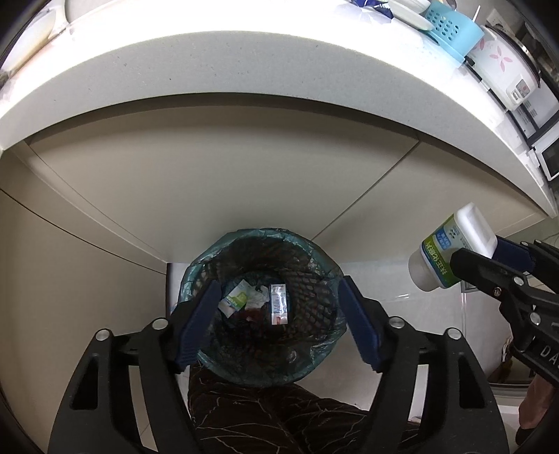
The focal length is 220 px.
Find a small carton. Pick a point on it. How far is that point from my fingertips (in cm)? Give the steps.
Where the fingertips would meet: at (277, 286), depth ≈ 13.1 cm
Small carton: at (278, 305), depth ≈ 52.2 cm
Forward = object depth - fingertip depth = 52.2 - 13.1 = 39.1 cm
Right of the fingertips ≈ 0.4 cm
Down from the fingertips ≈ 15.5 cm
Total distance = √(forward² + right² + down²) = √(39.1² + 0.4² + 15.5²) = 42.1 cm
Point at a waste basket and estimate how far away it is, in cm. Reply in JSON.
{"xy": [314, 276], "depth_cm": 38.7}
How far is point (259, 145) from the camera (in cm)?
16.8
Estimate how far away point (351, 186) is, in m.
0.237
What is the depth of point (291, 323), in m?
0.498
